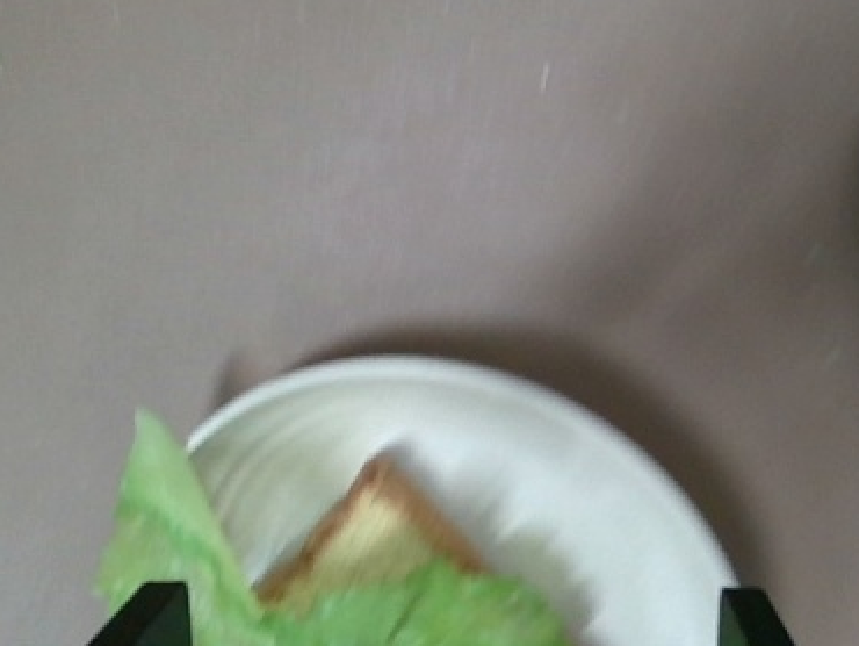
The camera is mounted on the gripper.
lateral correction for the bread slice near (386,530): left
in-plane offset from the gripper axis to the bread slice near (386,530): left 3 cm, then down 3 cm
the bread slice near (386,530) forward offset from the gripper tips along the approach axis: 10 cm
